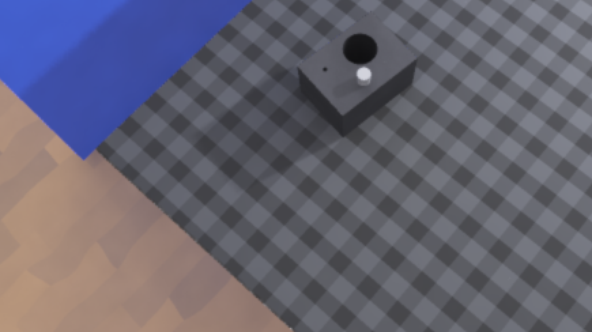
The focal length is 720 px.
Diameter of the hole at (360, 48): 3.7 centimetres
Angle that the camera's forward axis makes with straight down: 19 degrees
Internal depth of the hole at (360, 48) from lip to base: 6.0 centimetres
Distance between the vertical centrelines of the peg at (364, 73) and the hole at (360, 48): 3.7 centimetres
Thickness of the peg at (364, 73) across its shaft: 1.4 centimetres
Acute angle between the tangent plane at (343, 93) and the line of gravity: 90 degrees
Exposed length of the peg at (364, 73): 1.4 centimetres
